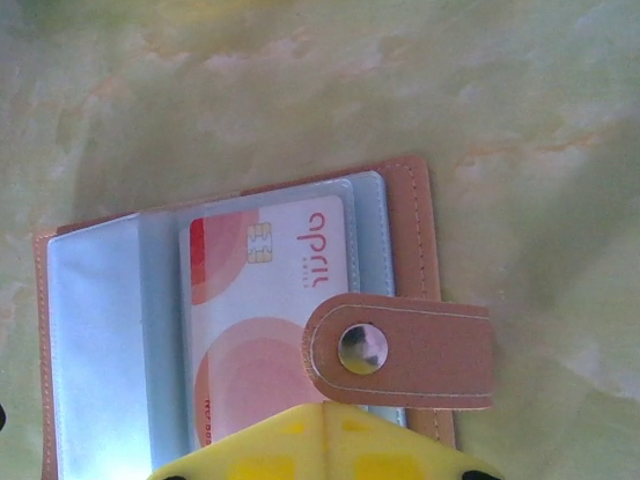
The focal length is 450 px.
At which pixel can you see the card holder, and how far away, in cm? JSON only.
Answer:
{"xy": [232, 318], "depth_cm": 13.2}

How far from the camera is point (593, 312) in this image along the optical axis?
100 mm

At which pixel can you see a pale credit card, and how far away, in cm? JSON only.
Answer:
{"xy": [260, 318], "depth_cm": 12.7}

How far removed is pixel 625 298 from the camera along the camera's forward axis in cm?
9.7

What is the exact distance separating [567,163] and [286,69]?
85 millimetres

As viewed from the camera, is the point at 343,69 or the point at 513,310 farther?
the point at 343,69

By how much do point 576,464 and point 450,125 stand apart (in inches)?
3.34

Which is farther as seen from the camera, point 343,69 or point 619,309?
point 343,69

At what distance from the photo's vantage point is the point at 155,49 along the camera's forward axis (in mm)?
168

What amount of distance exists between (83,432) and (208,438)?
0.180 feet

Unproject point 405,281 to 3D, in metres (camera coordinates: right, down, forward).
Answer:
(0.022, 0.011, 0.116)

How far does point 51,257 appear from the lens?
6.71 inches

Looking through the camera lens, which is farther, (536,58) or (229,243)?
(229,243)

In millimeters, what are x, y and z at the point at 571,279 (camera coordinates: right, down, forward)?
(57, 9, 102)

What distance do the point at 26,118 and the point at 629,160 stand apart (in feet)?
0.76

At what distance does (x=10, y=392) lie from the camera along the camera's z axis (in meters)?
0.20

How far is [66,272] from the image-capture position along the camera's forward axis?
165 mm

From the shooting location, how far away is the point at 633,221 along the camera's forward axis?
3.84 inches

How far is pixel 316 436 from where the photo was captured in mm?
74
